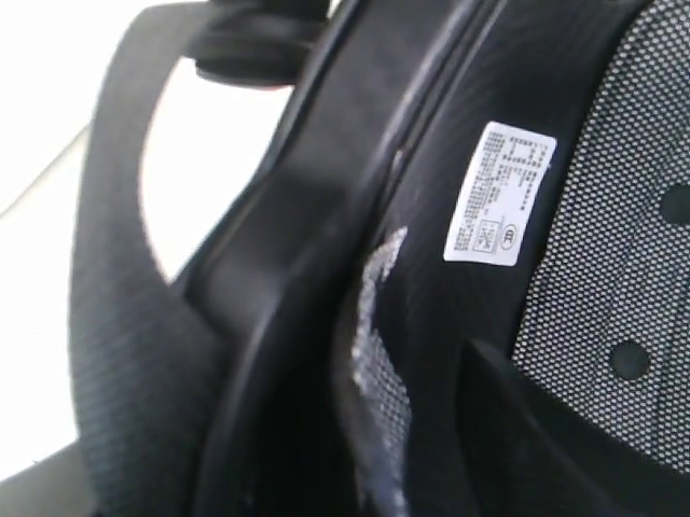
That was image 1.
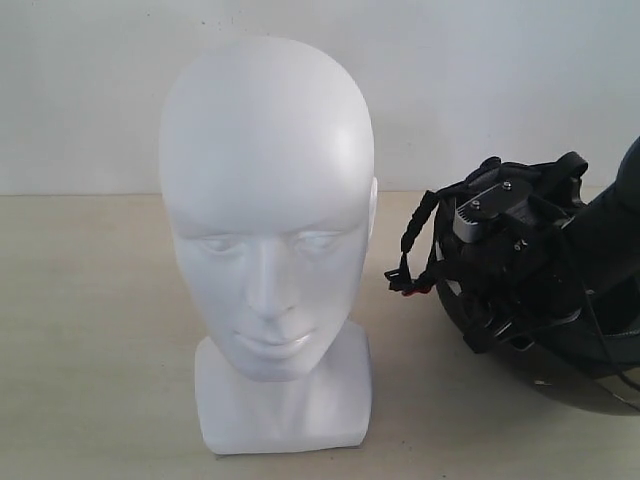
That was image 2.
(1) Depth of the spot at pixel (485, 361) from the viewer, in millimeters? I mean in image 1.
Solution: 103 mm, roughly.
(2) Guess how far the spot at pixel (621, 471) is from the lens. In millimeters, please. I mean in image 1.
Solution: Its depth is about 69 mm.
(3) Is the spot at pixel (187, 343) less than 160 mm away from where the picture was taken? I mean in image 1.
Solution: Yes.
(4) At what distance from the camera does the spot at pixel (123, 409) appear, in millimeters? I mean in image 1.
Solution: The spot at pixel (123, 409) sits about 68 mm away.
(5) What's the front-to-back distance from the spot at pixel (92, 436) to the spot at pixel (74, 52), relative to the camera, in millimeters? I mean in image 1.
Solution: 124 mm farther.
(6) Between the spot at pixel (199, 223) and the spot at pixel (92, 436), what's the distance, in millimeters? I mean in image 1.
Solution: Approximately 139 mm.
